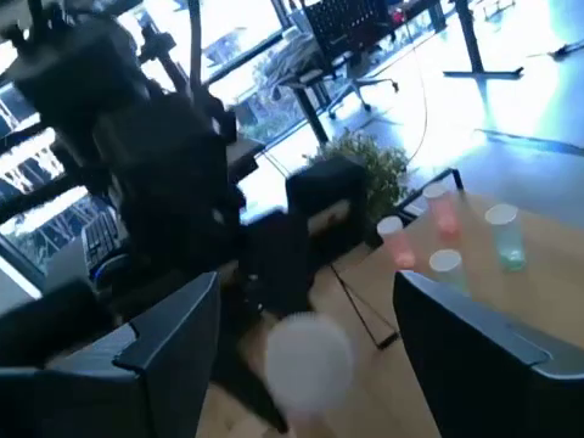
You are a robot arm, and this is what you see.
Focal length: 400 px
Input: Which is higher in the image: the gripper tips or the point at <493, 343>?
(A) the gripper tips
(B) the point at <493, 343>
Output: (A)
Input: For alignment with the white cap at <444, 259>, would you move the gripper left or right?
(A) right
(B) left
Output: (A)
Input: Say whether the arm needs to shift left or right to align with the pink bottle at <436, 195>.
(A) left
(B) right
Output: (B)
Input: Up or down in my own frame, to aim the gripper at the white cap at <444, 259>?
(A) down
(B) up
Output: (A)
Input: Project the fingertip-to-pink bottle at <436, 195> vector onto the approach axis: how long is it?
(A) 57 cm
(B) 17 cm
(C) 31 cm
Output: (C)
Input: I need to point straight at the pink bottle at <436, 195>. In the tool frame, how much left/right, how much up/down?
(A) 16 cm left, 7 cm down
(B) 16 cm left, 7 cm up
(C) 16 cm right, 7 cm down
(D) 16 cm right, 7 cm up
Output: (C)
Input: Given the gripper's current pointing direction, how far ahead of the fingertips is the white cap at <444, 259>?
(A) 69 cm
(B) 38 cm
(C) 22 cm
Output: (C)
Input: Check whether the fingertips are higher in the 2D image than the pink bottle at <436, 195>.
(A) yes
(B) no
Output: (B)
